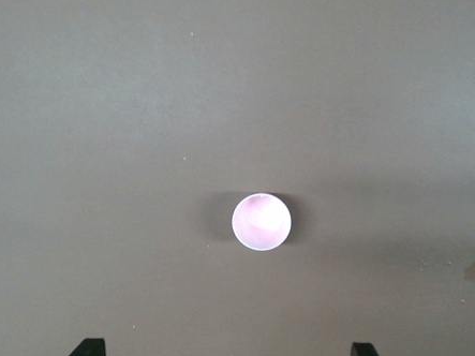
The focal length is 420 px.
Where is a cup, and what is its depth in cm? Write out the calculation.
Pixel: (262, 222)
Edges: (232, 222), (292, 222)
Size in the image = 292 - 232 = 60 px
Physical size ≈ 8.6 cm
Distance = focal length * physical size / size in the image = 420 * 8.6 / 60 = 60.2 cm
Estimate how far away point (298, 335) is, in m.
0.66
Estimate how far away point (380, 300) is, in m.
0.65
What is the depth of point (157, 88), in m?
0.60
